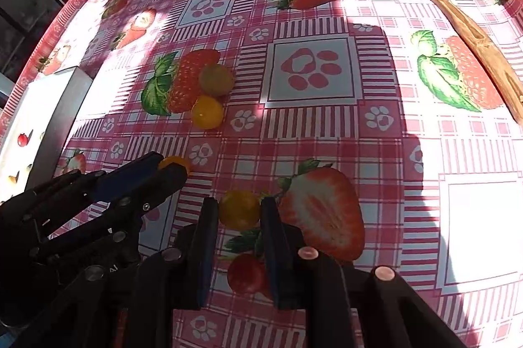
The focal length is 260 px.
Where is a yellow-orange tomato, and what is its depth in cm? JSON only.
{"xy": [207, 110], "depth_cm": 17.8}
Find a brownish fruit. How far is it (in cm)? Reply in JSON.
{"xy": [217, 79], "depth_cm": 18.9}
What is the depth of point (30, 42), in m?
1.378
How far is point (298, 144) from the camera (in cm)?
16.4
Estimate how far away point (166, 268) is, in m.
0.071
